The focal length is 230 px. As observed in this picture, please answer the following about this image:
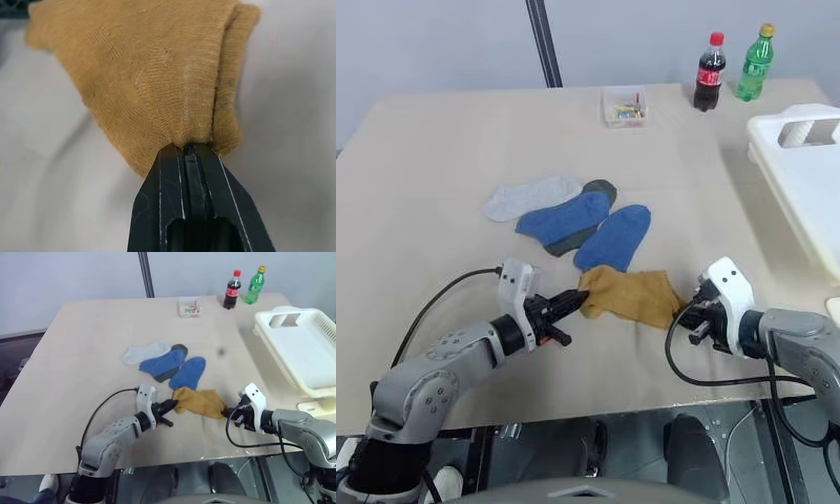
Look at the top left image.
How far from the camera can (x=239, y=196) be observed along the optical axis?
0.06 metres

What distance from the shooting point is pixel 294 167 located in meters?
0.09

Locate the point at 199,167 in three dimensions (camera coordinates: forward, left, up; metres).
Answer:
(0.072, -0.010, -0.013)

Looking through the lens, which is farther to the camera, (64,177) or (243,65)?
(64,177)

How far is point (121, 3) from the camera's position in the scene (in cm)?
12.2

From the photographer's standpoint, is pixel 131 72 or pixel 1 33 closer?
pixel 131 72

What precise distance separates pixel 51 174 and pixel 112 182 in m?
0.04

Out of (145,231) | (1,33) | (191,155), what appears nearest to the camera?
(145,231)

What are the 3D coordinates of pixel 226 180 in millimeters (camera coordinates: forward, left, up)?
(67, -17, -15)

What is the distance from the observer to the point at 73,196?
0.12m

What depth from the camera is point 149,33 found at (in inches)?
4.33

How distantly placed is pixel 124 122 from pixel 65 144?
2.05 inches

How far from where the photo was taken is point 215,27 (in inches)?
3.94

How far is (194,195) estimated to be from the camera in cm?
6.3

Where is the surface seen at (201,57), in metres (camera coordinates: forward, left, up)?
(0.096, -0.014, 0.028)

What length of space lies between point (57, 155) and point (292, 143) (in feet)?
0.40

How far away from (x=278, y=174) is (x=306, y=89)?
1.49 inches

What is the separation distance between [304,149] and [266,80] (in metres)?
0.03

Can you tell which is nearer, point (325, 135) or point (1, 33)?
point (325, 135)

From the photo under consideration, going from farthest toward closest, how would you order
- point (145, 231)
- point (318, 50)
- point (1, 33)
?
point (1, 33)
point (318, 50)
point (145, 231)

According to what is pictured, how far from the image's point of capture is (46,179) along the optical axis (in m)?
0.13

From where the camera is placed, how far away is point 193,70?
0.10m

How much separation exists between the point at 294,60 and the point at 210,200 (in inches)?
3.02
